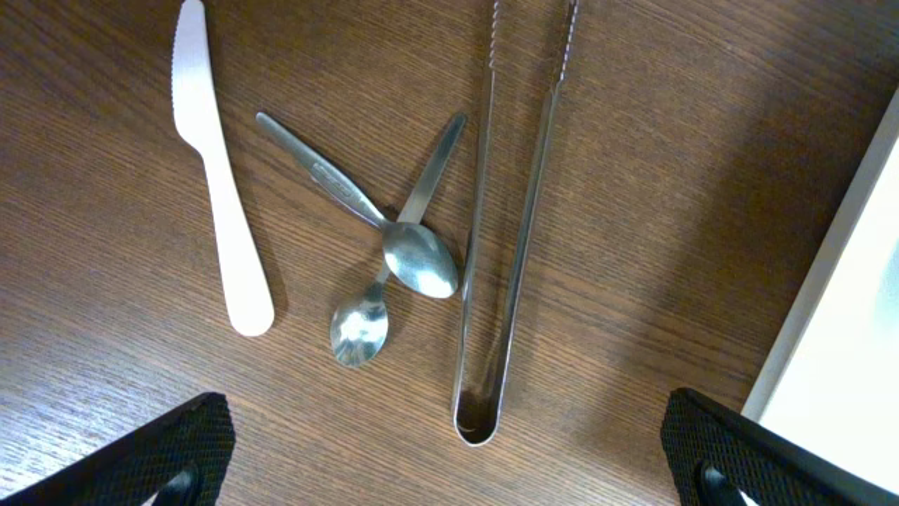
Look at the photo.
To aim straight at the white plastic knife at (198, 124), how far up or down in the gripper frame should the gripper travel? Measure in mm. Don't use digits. up by thirty-one millimetres
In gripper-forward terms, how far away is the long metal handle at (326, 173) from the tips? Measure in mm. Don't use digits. one hundred fifty-four millimetres
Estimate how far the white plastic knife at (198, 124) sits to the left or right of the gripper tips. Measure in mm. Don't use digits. left by one hundred twenty-six millimetres
